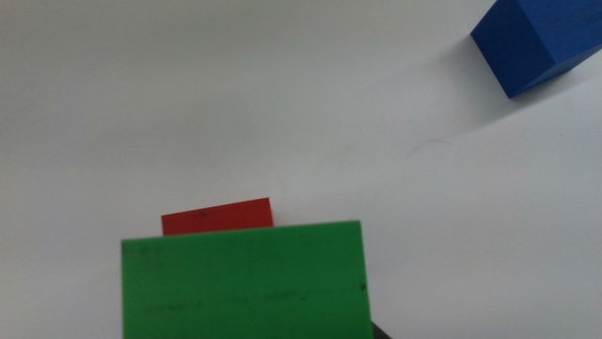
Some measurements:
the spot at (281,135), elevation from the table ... 0 inches
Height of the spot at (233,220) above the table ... 2 inches
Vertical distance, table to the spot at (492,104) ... 0 inches
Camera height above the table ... 9 inches
